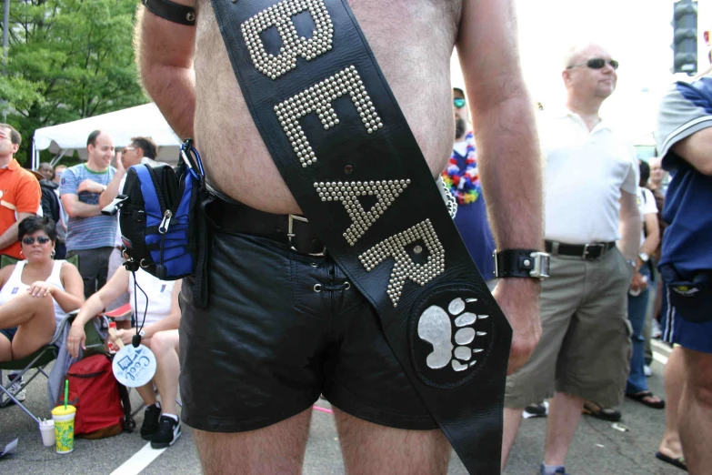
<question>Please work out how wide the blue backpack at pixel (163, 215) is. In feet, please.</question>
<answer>0.4 feet</answer>
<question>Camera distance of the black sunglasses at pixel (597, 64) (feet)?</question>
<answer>8.8 feet</answer>
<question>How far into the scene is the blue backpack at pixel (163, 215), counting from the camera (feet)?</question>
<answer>4.9 feet</answer>
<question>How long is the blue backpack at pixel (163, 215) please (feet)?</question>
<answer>0.7 feet</answer>
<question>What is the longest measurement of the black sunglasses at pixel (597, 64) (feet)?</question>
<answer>0.5 feet</answer>
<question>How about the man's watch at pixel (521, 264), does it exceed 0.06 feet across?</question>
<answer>yes</answer>
